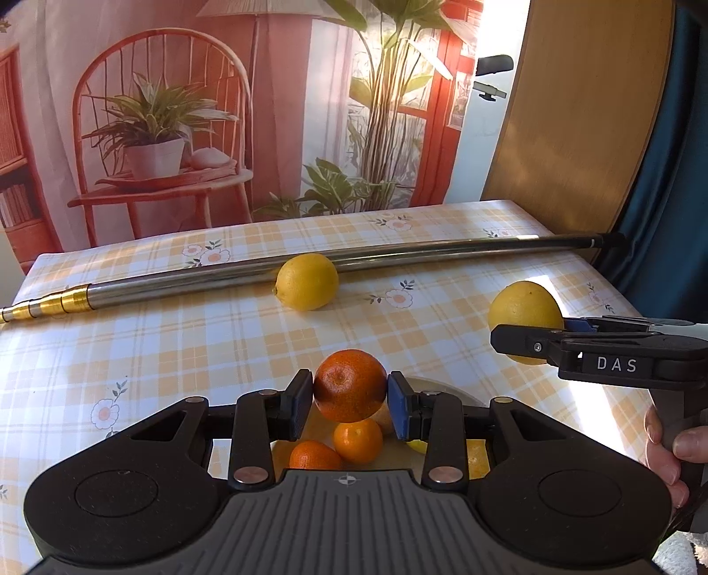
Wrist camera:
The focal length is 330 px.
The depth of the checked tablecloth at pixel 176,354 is 28 centimeters.
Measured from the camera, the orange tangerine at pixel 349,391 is 14 centimeters away.
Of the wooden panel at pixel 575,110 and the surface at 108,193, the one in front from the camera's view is the wooden panel at pixel 575,110.
